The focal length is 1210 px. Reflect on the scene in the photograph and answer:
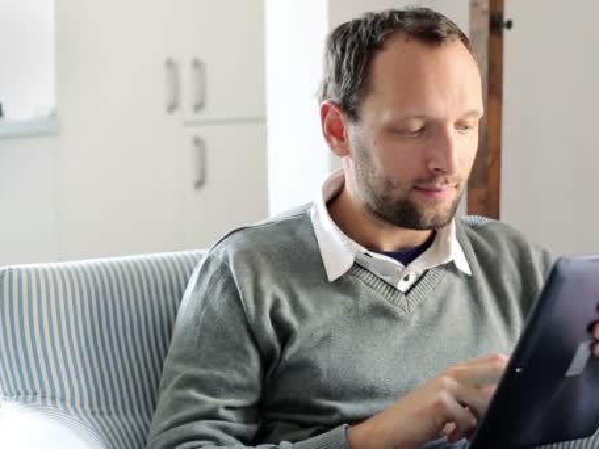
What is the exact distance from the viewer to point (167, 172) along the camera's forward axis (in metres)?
3.68

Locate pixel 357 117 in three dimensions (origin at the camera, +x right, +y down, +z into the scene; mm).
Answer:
(75, -137, 1558)

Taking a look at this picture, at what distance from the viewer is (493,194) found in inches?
90.9

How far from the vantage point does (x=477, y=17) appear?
2.25m

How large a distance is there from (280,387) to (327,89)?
1.32 ft

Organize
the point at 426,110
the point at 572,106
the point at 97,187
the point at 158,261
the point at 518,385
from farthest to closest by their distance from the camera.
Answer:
the point at 97,187 > the point at 572,106 > the point at 158,261 > the point at 426,110 > the point at 518,385

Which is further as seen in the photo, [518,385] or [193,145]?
[193,145]

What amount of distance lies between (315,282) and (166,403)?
25 centimetres

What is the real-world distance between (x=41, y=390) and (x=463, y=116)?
0.68 m

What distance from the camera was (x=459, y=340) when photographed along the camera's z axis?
160cm

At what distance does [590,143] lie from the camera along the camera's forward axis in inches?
117

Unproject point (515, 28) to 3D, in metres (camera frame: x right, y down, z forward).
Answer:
(0.52, -0.47, 2.91)

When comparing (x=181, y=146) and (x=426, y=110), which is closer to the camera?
(x=426, y=110)

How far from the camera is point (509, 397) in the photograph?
1.28m

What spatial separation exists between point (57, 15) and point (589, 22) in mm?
1473

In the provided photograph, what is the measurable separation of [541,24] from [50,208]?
1463 millimetres

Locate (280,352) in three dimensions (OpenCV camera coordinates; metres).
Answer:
(-0.02, 0.16, 1.54)

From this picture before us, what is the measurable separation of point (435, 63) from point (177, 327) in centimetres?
46

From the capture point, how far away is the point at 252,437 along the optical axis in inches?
60.3

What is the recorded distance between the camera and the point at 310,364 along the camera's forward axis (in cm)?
153

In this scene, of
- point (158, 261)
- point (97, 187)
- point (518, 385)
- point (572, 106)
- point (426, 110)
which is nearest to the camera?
point (518, 385)

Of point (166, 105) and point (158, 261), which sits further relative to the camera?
point (166, 105)

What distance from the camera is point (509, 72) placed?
9.61ft
